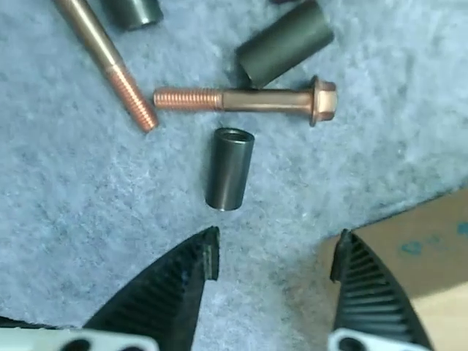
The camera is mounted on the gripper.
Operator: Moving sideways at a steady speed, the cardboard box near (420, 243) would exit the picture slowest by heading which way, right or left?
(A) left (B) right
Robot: A
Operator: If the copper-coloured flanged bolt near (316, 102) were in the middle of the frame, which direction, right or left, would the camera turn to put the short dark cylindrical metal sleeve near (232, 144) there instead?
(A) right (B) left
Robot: B
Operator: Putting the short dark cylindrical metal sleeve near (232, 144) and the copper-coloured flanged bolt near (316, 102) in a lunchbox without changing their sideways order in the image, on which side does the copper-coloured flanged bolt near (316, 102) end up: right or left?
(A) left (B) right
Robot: B
